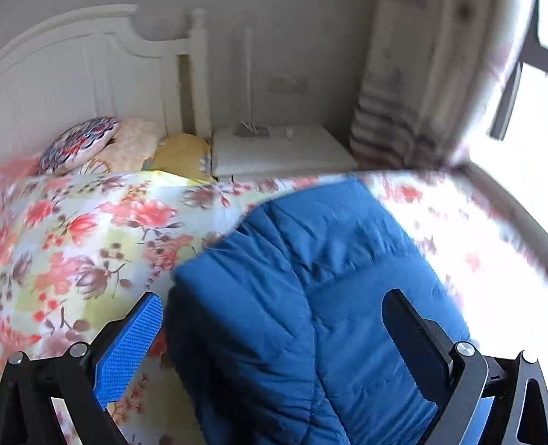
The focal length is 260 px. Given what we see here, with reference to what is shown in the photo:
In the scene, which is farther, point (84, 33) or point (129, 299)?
point (84, 33)

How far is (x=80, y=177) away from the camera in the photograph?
0.44 meters

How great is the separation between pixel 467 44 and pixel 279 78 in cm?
80.4

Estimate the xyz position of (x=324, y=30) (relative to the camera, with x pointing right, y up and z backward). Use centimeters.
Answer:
(22.5, 85.1, -92.6)

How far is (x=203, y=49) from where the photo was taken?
0.87m

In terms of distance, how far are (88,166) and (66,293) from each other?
655mm

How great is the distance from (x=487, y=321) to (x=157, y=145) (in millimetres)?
1145

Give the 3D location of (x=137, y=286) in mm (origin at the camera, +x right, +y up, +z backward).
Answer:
(-189, -89, -326)

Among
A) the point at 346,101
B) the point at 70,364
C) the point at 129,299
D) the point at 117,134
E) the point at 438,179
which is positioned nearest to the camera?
the point at 70,364

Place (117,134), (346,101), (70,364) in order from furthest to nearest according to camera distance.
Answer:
1. (346,101)
2. (117,134)
3. (70,364)

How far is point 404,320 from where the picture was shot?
0.09 meters

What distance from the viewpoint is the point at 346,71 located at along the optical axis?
3.521 ft

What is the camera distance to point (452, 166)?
2.035ft

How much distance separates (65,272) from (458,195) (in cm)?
81.9

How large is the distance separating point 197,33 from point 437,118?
0.93 meters

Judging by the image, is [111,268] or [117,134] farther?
[117,134]

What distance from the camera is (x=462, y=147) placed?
572mm

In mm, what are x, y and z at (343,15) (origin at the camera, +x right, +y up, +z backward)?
(308, 921, -878)

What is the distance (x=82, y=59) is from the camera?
2.437 ft

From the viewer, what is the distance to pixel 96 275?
0.30m

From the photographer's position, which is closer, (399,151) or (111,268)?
(111,268)

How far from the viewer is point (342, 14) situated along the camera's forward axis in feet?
2.87

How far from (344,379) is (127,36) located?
1247 millimetres
